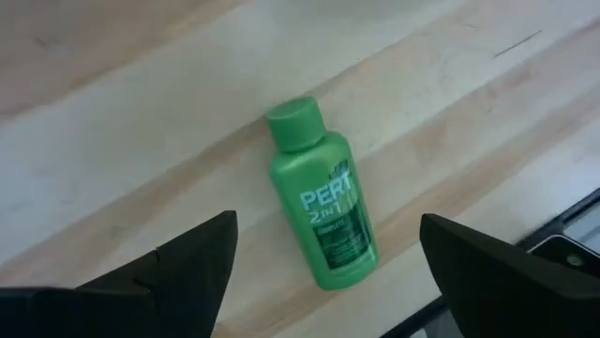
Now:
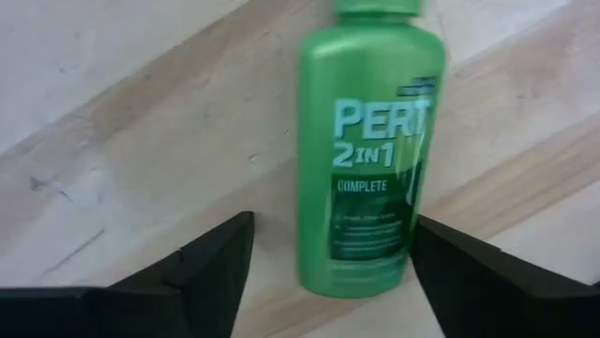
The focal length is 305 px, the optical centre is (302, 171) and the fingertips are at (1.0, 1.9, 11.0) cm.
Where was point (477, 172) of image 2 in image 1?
[404, 202]
